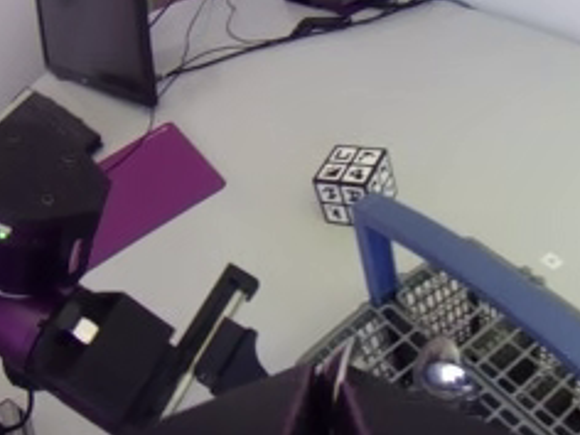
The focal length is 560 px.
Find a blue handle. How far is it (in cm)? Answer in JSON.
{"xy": [389, 222], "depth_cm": 26.9}
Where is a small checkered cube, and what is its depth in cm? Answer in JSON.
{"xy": [357, 170], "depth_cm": 55.4}
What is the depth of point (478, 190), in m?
0.579
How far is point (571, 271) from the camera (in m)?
0.474
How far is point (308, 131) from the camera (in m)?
0.744
